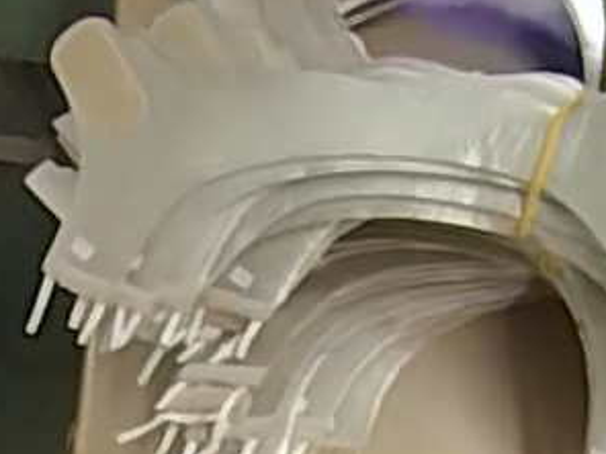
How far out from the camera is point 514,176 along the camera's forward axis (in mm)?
403

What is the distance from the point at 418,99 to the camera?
1.382ft

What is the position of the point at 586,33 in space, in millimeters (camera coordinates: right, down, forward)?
(113, -77, 517)

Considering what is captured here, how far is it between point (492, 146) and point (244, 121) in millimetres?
87

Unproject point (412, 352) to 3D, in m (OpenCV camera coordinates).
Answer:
(0.039, 0.045, 0.466)

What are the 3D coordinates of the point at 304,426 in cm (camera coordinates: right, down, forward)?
(0.1, 6.7, 44.3)

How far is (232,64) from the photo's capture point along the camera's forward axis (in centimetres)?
43.6

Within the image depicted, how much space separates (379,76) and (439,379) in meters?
0.11

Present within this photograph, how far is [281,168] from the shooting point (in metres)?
0.42

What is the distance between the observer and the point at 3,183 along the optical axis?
4.252 feet

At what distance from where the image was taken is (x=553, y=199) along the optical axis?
1.296ft

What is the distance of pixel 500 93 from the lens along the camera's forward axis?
41.4cm

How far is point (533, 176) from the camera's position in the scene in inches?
15.73

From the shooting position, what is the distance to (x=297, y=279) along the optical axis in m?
0.44
